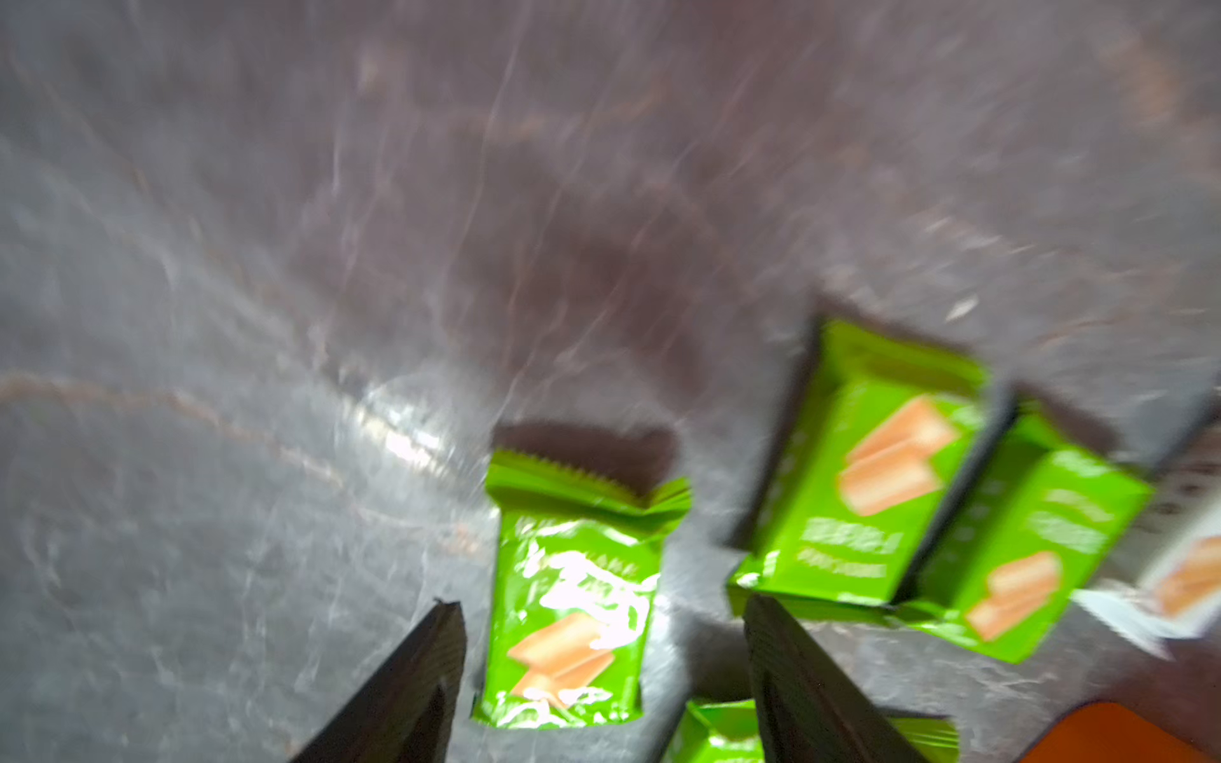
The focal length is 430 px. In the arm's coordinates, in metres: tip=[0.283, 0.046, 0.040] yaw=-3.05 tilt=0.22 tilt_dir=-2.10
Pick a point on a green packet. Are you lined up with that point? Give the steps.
Green packet: at (572, 594)
Spot straight below the gripper: (598, 564)
Offset right in the image ≈ -0.007 m
Offset up in the image ≈ -0.008 m
Image right, in the arm's axes = (cos(yaw), sin(yaw)) = (cos(-3.05), sin(-3.05)) = (-0.996, -0.091)
Image up, in the arm's axes = (-sin(yaw), cos(yaw)) = (0.091, -0.996)
Move = offset right × image right + offset up × image up = -0.007 × (-0.996, -0.091) + (-0.008) × (0.091, -0.996) = (0.006, 0.009) m
Target = tip + move = (0.283, 0.046) + (0.006, 0.009) = (0.289, 0.055) m
Length of the move = √(0.006² + 0.009²) = 0.011 m
Lined up (within 0.02 m)? 0.011 < 0.02, so yes
